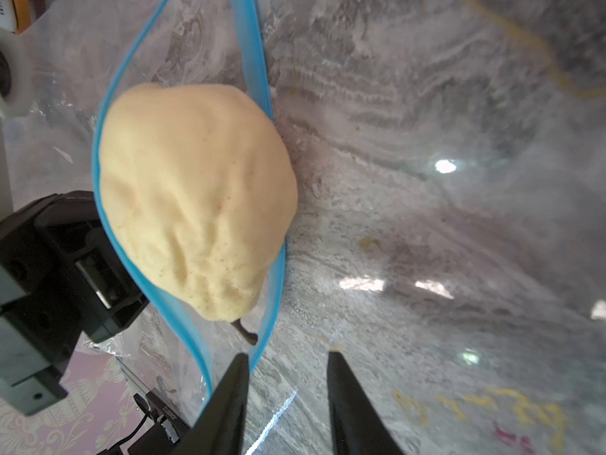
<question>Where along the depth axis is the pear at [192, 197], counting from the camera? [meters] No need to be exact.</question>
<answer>0.07 m</answer>
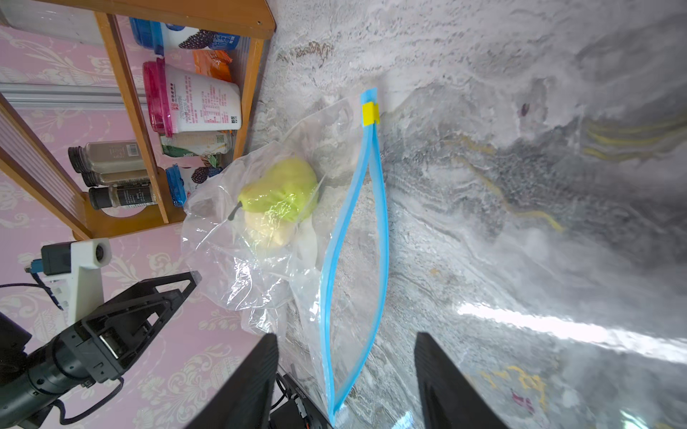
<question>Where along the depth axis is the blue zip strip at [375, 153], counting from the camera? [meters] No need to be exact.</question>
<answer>0.18 m</answer>
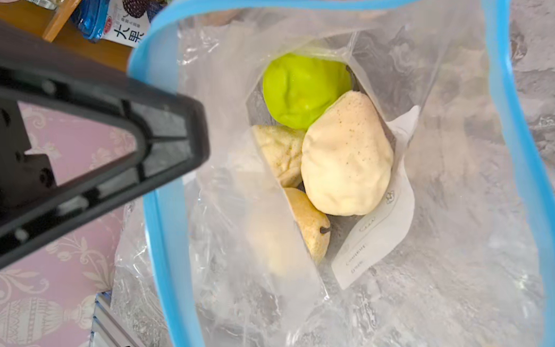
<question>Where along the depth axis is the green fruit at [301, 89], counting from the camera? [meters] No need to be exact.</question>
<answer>0.29 m</answer>
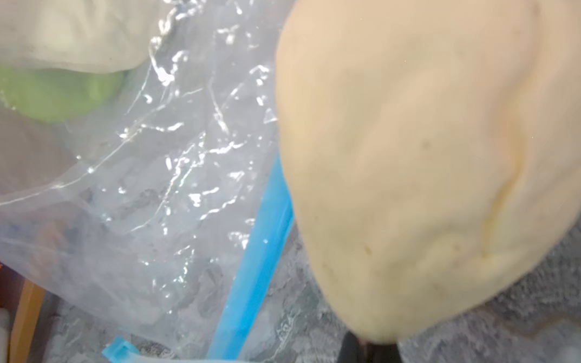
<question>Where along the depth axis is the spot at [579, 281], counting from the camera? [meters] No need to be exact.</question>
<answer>0.09 m</answer>
